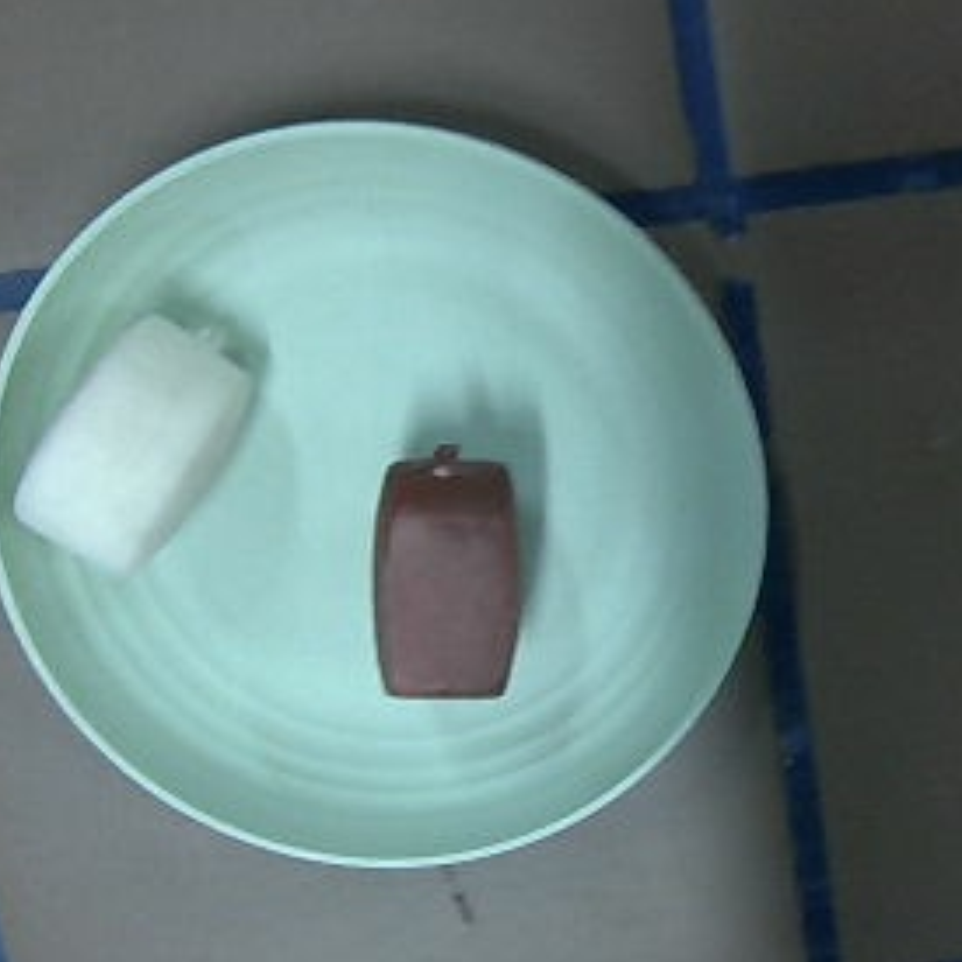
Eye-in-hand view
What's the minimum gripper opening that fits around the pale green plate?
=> 7.8 inches
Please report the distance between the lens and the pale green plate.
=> 16.7 inches
